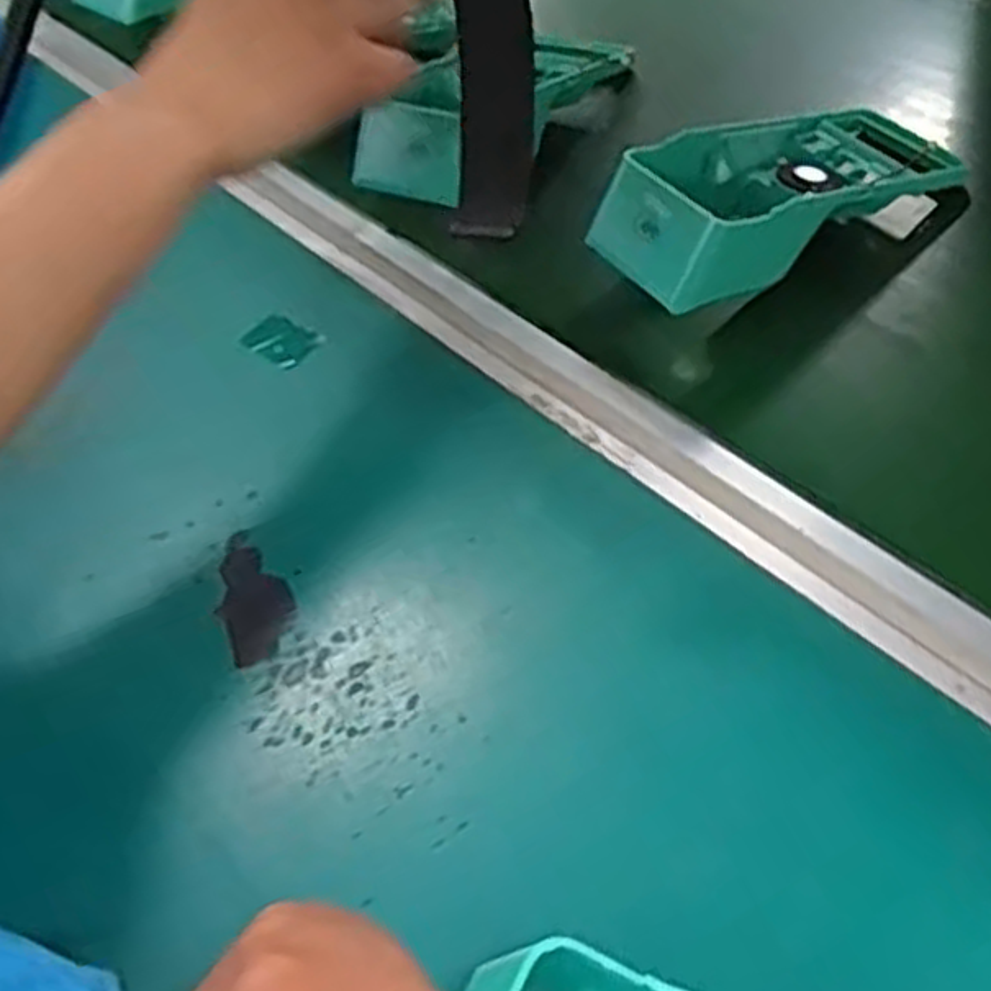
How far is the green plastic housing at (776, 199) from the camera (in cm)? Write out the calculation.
Opposite edges: (601, 256), (938, 144)
Physical size ≈ 17.5 cm
Apparent size = √((938 − 601)² + (256 − 144)²) = 355 px
Focal length ≈ 1130 px
Depth = focal length × physical size / apparent size = 1130 × 17.5 / 355 = 55.7 cm
